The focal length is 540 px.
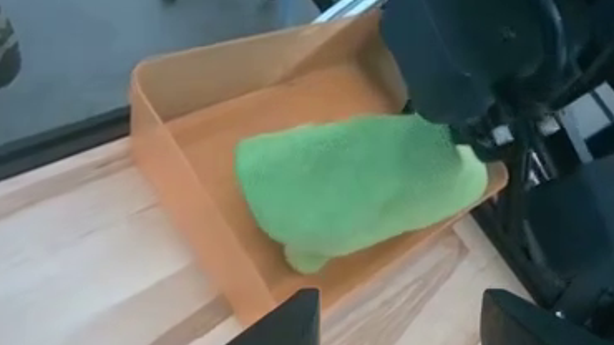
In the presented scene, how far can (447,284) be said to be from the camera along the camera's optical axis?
1.456ft

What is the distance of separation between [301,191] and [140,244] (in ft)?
0.387

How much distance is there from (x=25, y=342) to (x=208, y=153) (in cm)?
17.2

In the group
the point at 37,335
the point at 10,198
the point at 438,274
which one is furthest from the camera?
the point at 438,274

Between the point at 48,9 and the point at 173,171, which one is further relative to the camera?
the point at 48,9

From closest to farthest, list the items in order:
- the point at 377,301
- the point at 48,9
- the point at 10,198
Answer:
1. the point at 10,198
2. the point at 377,301
3. the point at 48,9

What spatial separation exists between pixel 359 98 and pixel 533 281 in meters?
0.234

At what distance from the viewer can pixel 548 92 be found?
16.7 centimetres

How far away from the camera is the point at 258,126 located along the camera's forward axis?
43.6 centimetres

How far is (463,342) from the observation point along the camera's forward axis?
422 millimetres

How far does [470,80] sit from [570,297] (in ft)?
1.263

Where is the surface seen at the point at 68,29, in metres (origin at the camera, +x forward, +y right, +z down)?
(1.425, -0.593, -0.356)

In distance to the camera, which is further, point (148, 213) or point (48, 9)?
point (48, 9)

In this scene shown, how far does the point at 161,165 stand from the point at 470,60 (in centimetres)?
23.1

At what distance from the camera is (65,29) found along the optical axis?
1.420m

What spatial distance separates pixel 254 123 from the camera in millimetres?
437

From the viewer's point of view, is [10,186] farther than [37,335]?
Yes

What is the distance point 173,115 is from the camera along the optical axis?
1.313 ft

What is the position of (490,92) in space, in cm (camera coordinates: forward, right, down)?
(16.3, 5.7, -2.5)

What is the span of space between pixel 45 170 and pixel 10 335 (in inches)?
4.09

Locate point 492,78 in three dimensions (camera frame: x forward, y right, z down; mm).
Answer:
(163, 57, -29)

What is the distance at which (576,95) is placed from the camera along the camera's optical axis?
20.5cm

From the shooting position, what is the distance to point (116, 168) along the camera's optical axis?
1.207 feet
